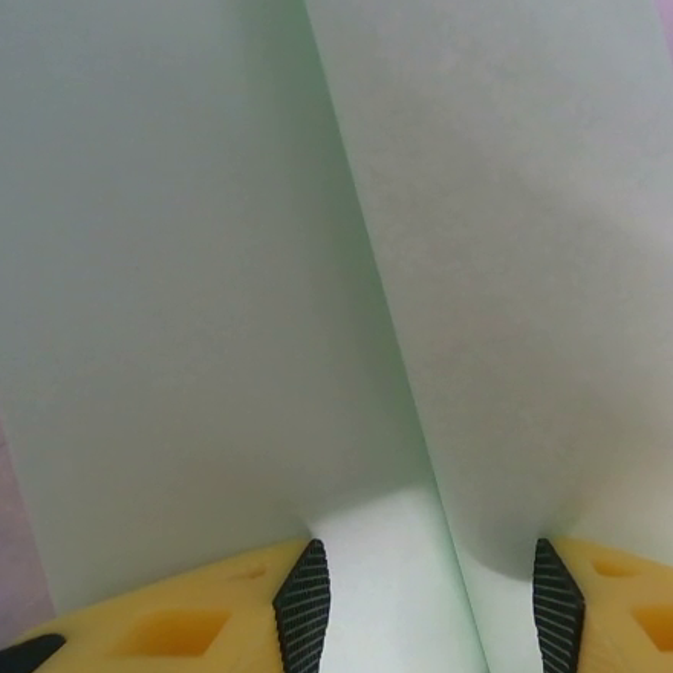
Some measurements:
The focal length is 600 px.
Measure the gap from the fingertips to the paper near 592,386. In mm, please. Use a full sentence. The paper near 592,386 is located 40 mm from the end effector's fingertips.
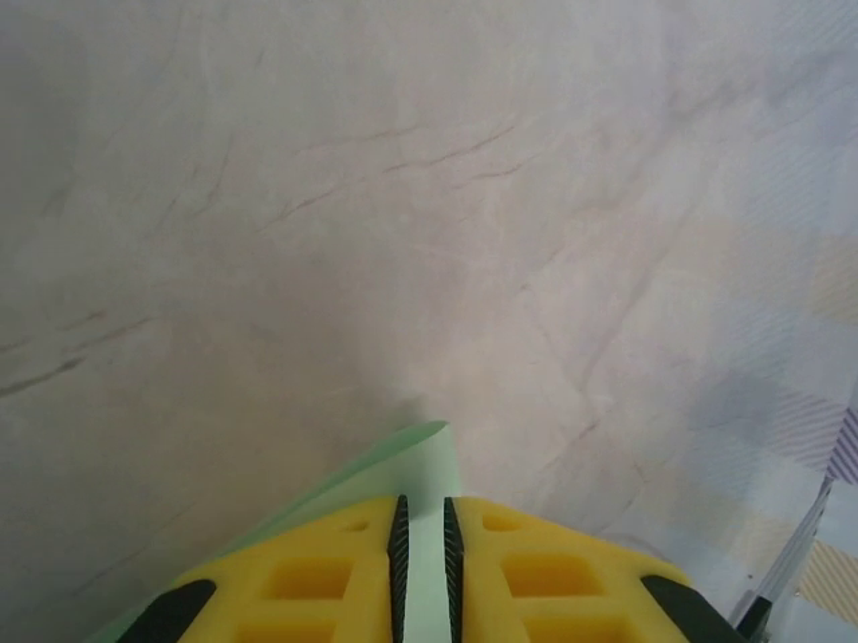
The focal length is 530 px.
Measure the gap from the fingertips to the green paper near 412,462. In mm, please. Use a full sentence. The green paper near 412,462 is located 11 mm from the end effector's fingertips.
